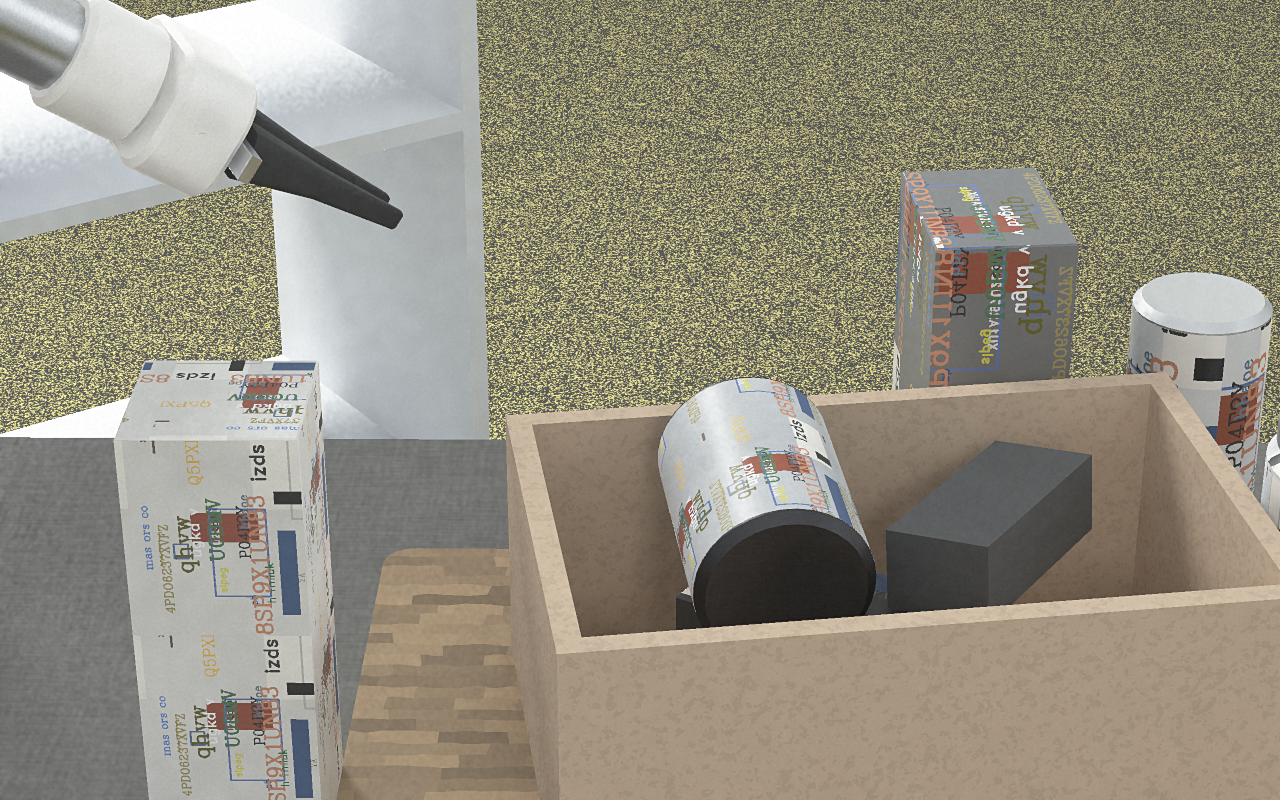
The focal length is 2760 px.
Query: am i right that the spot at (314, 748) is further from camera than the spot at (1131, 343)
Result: No
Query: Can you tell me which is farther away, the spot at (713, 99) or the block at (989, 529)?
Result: The spot at (713, 99)
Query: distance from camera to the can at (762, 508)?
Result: 1083 millimeters
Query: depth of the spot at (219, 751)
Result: 1097 millimeters
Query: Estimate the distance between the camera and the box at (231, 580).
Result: 1061 millimeters
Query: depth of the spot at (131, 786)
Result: 1169 millimeters
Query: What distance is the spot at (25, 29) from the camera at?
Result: 1111 millimeters
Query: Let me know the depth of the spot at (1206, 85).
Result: 3931 millimeters
